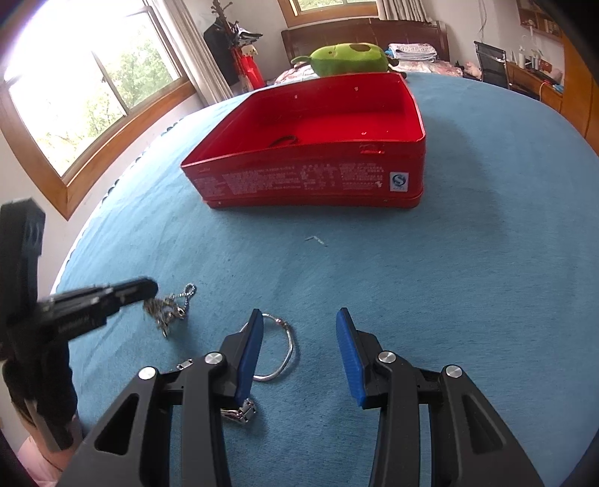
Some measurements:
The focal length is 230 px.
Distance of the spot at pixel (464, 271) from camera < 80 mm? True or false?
False.
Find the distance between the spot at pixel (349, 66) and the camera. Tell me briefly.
Close to 369 mm.
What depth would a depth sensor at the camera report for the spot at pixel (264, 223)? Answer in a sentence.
It's roughly 224 mm from the lens.
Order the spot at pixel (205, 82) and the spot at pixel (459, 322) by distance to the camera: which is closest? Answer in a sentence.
I'd say the spot at pixel (459, 322).
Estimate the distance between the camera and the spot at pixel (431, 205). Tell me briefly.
About 182 mm from the camera.
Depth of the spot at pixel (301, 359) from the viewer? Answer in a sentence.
The depth is 145 mm.
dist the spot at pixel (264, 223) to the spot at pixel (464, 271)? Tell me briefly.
About 185 mm apart.
